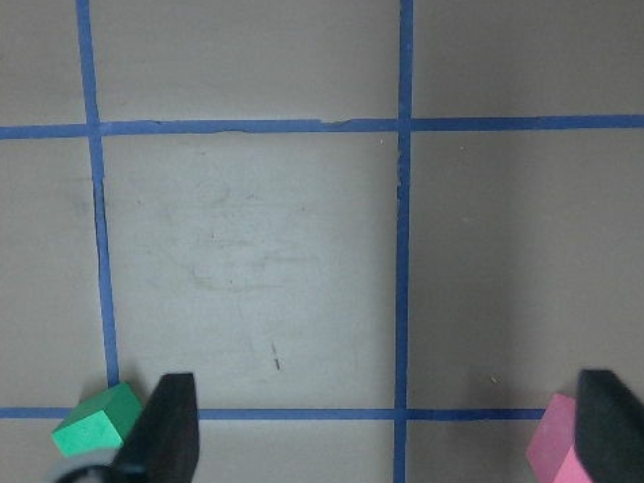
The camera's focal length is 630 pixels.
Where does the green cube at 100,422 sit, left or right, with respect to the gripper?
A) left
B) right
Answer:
A
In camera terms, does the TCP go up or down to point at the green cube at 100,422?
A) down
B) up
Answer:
A
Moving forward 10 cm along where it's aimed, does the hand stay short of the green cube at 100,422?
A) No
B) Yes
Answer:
B
